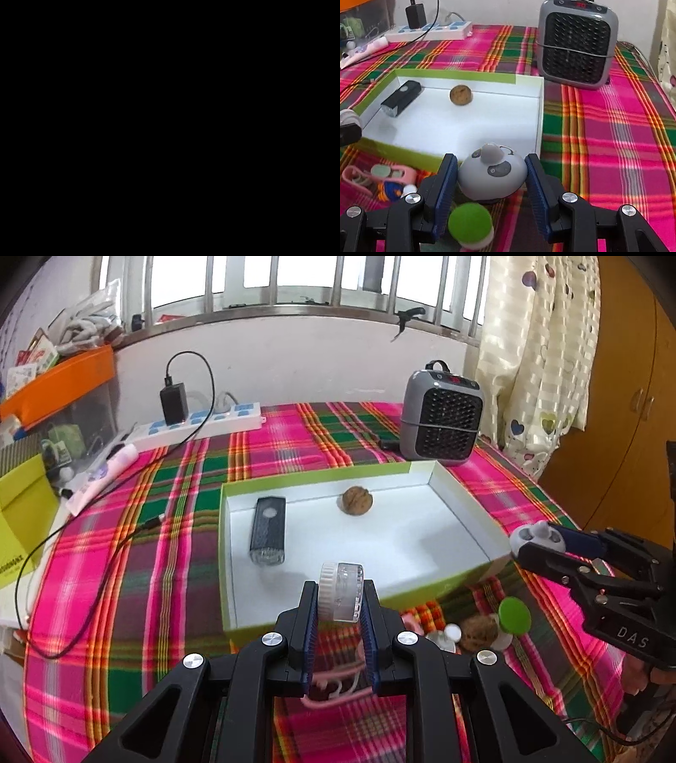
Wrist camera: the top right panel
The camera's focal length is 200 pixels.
Straight-line distance, the grey heater at pixel (578, 42) to the grey dome-shaped gadget at pixel (492, 172): 228mm.
In reality, the walnut at pixel (461, 94) is 31mm wide.
Of the green-capped bottle at pixel (471, 225) and the grey dome-shaped gadget at pixel (492, 172), the one sitting further away is the green-capped bottle.
